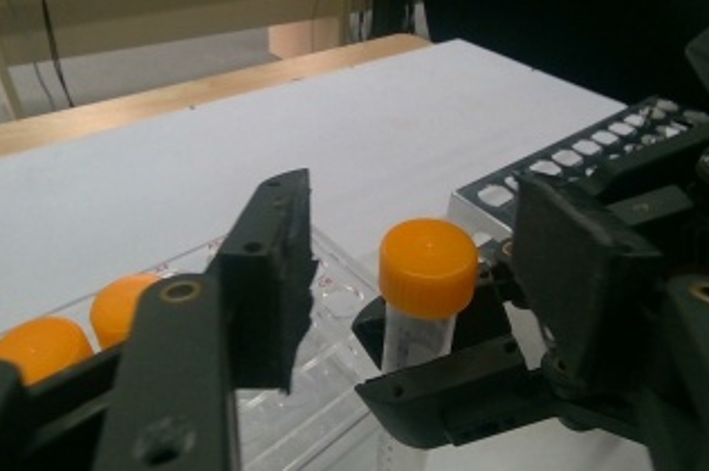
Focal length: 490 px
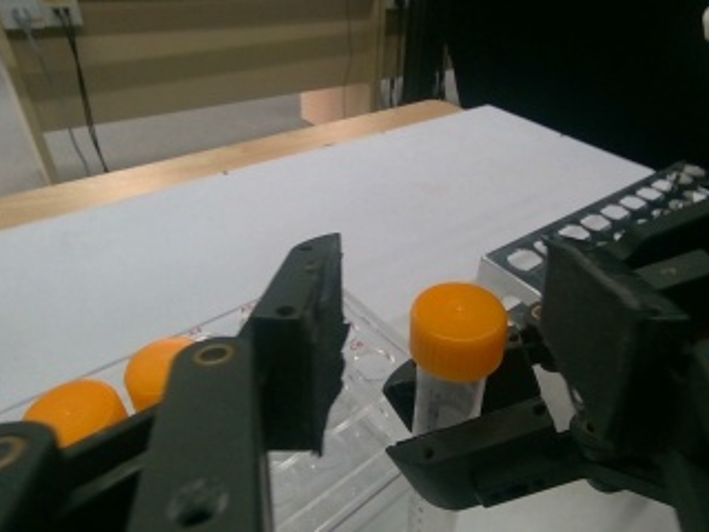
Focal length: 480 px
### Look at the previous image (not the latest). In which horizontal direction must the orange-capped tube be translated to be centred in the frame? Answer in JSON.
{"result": "right"}

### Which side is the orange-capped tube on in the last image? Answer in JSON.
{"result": "left"}

